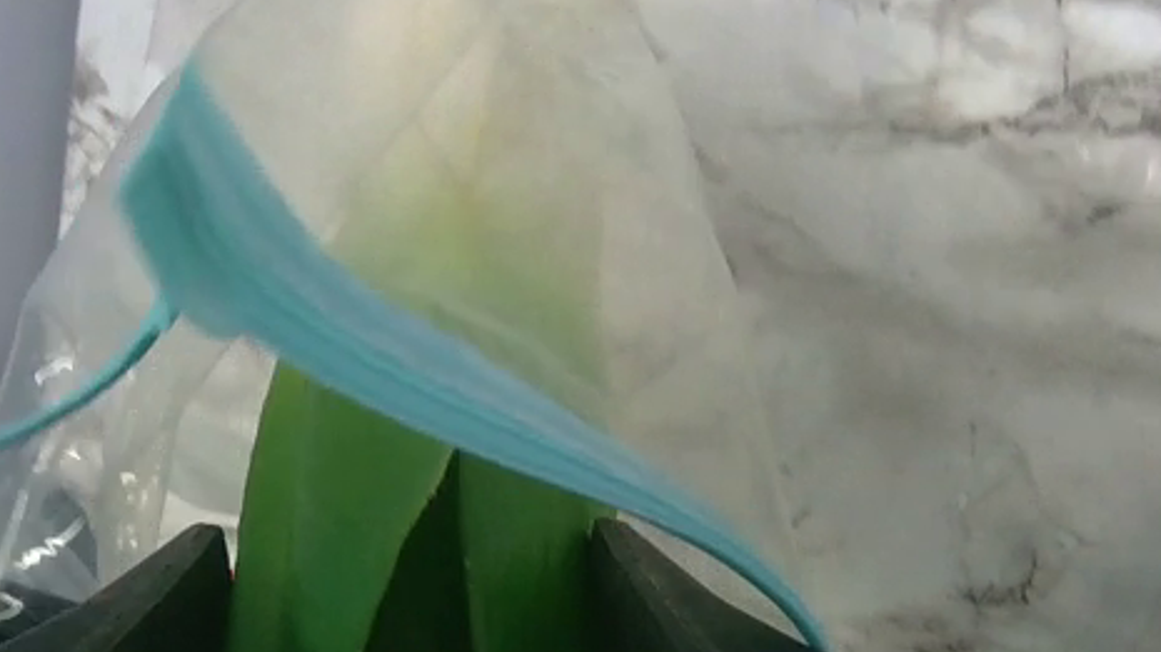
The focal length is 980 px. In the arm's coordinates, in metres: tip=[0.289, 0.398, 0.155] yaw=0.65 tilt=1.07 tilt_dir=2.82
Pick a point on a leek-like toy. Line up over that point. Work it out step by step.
Leek-like toy: pixel (393, 638)
Where the gripper would land: (820, 466)
Gap right in the picture ~ 0.028 m, after correcting for the viewing angle (in raw pixels, the point is left of the landing spot)
Gap up in the picture ~ -0.003 m
Picture right, in the arm's axes = (cos(yaw), sin(yaw)) = (cos(0.65), sin(0.65)) = (0.796, 0.605)
Picture up, in the arm's axes = (-sin(yaw), cos(yaw)) = (-0.605, 0.796)
Move = gap right * picture right + gap up * picture up = 0.028 * (0.796, 0.605) + (-0.003) * (-0.605, 0.796) = (0.024, 0.015) m
New position = tip + move = (0.289, 0.398) + (0.024, 0.015) = (0.313, 0.413) m
Length of the move = sqrt(0.024**2 + 0.015**2) = 0.028 m
Lined up before the move (within 0.02 m)? 0.028 >= 0.02, so no
